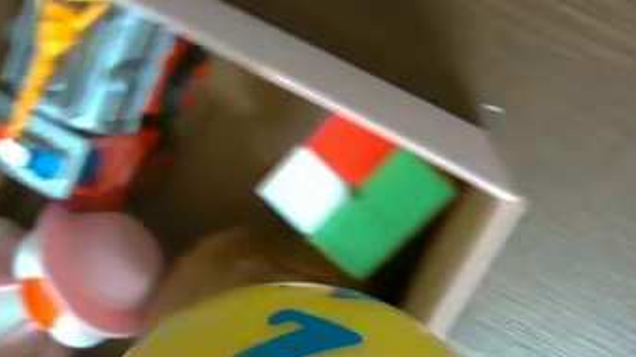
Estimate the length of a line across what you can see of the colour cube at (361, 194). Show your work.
True size: about 4.9 cm
Edges: (309, 142), (406, 239)
Size in pixels = sqrt((406 - 309)^2 + (239 - 142)^2) = 137 px
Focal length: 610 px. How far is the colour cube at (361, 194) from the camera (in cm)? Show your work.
Depth = focal length * true size / size in pixels = 610 * 4.9 / 137 = 21.8 cm
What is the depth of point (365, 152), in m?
0.21
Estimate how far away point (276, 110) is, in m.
0.27
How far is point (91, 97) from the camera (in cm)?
21.2
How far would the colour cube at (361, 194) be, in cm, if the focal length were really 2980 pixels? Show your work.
Depth = focal length * true size / size in pixels = 2980 * 4.9 / 137 = 106.6 cm
